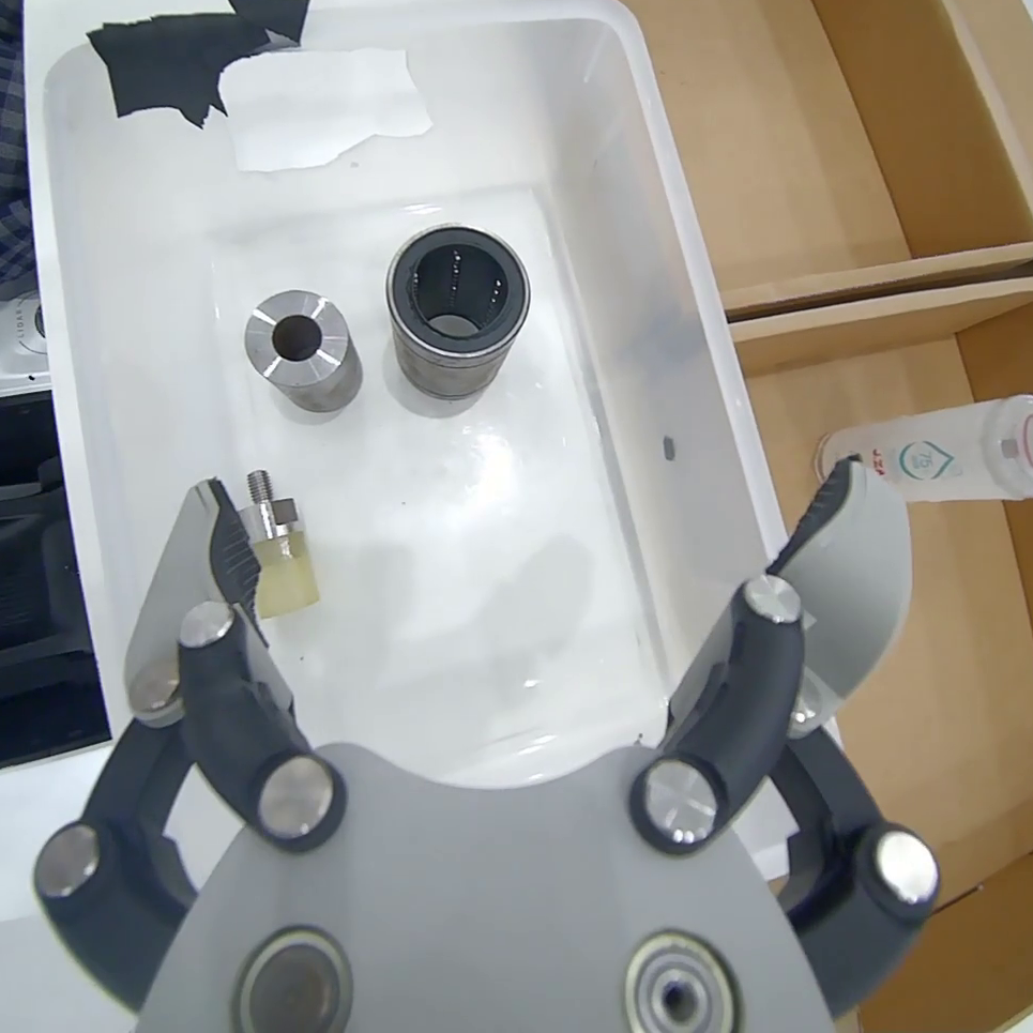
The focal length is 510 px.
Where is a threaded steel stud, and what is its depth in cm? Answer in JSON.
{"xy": [278, 557], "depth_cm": 20.7}
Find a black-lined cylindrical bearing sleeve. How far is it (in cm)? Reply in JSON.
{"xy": [457, 316], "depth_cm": 24.5}
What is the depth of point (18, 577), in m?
0.466
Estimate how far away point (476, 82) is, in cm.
19.2
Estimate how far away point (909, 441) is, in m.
0.213
